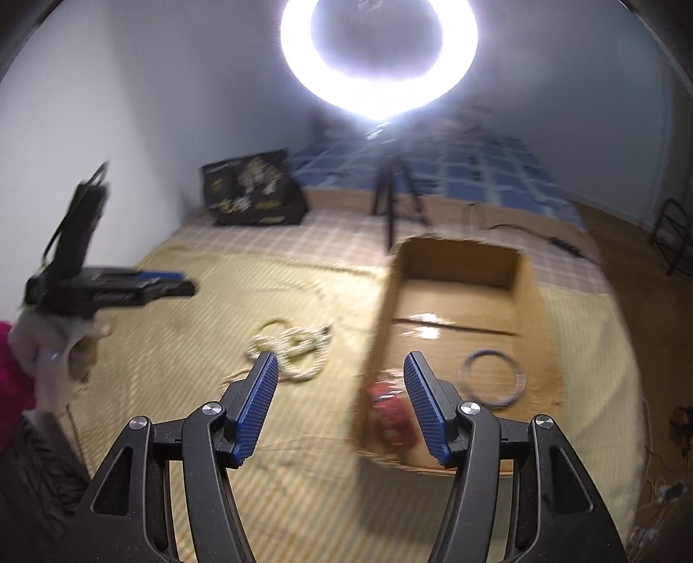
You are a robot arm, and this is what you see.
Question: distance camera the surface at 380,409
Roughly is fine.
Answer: 18cm.

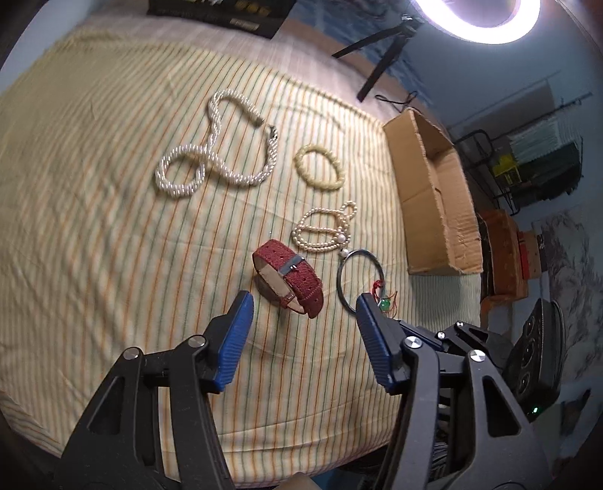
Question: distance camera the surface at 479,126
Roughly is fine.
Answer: 160cm.

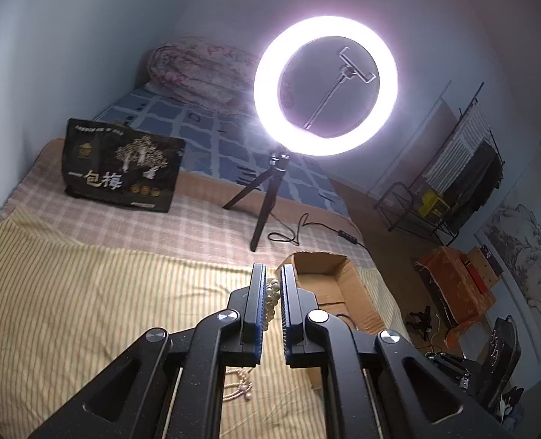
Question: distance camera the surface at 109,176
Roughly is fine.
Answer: 34cm.

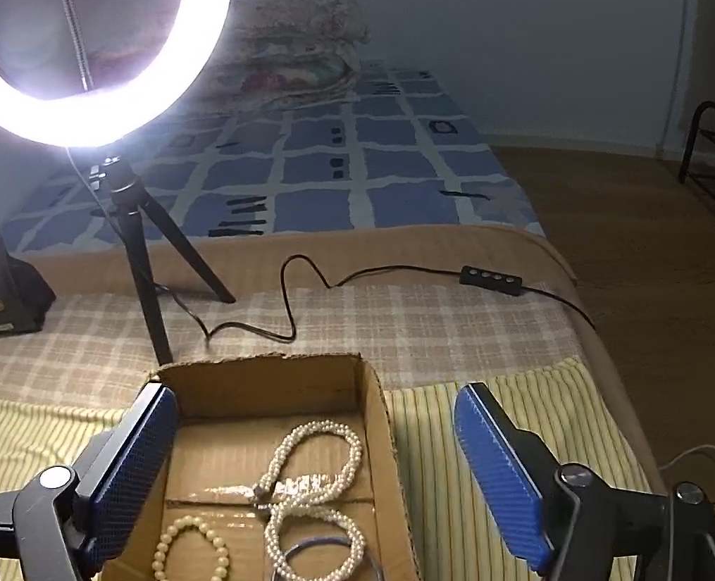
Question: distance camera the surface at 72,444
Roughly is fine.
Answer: 30cm.

